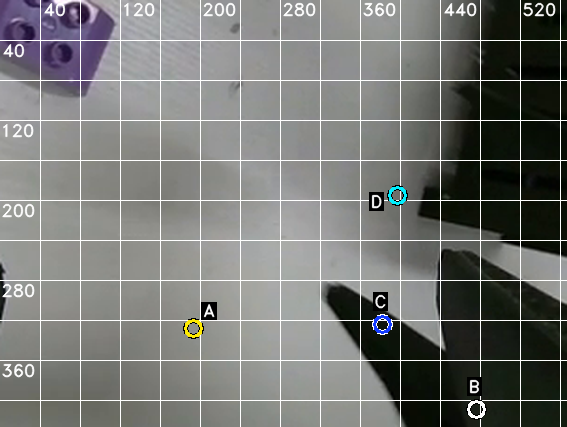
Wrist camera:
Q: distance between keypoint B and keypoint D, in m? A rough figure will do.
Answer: 0.31 m
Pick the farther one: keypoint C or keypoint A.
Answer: Keypoint A
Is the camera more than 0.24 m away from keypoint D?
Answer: Yes
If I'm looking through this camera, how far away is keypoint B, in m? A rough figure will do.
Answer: 0.13 m
